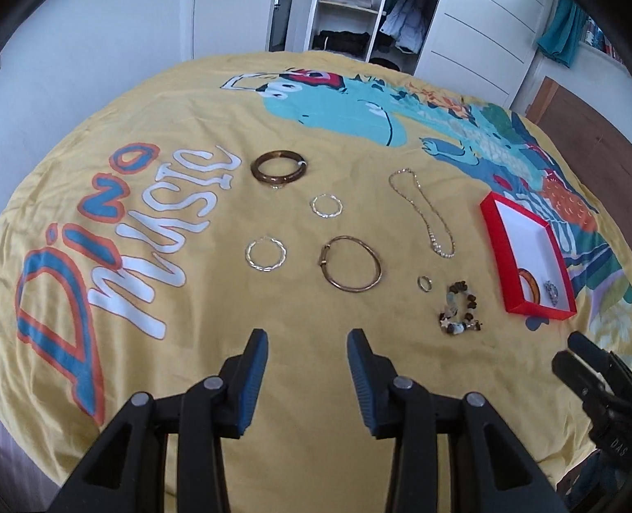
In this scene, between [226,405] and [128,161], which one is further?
[128,161]

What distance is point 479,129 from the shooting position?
0.676 meters

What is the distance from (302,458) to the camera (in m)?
0.145

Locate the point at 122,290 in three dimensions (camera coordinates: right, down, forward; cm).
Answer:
(-18.2, 3.0, 18.5)

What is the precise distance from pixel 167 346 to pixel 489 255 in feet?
1.370

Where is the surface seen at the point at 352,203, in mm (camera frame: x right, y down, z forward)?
(47, -70, 322)

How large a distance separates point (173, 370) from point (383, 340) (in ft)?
0.612

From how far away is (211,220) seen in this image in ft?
0.847

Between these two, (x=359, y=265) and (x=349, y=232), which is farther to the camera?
(x=349, y=232)

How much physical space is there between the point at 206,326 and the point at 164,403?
134 millimetres

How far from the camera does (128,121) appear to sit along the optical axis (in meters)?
0.379

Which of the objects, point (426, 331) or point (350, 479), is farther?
point (426, 331)

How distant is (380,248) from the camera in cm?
28.8

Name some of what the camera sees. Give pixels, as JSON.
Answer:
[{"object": "red box", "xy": [529, 248]}, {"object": "chain necklace", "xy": [424, 212]}, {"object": "gold bangle", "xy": [354, 269]}, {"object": "dark brown bangle", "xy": [278, 168]}]

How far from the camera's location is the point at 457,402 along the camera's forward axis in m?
0.067

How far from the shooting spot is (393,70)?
0.915 m

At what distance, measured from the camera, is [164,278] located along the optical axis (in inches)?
8.08

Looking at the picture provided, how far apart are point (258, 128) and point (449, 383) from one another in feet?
1.497
